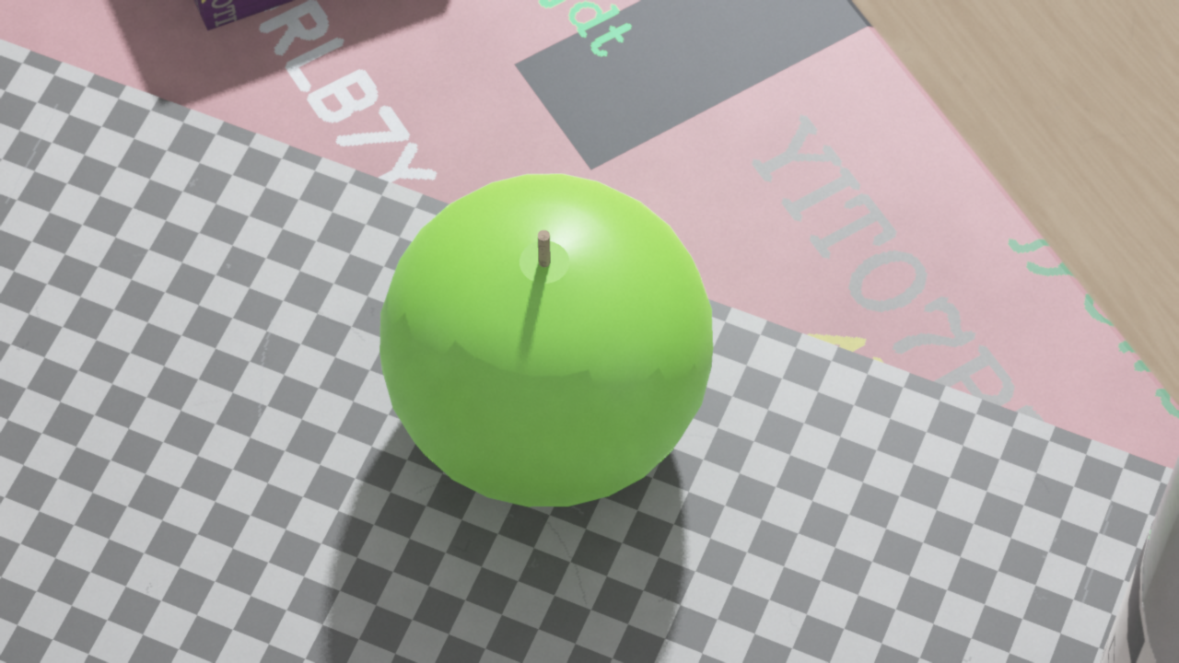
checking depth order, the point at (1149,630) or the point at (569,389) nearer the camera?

point at (1149,630)

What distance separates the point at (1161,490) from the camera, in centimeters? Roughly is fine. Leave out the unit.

63

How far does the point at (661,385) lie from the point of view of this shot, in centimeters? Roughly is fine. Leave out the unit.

59

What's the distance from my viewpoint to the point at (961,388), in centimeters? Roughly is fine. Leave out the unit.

64

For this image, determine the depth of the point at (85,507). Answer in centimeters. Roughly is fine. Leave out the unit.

63

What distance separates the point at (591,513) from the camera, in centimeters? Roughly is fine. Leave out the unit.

62

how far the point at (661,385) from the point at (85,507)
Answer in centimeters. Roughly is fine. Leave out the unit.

13

